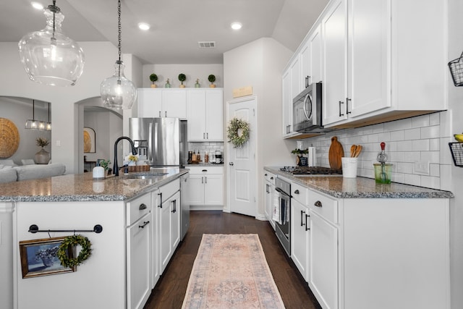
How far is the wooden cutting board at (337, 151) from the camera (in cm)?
281.6
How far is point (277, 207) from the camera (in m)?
2.859
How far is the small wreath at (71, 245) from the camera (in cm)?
133.1
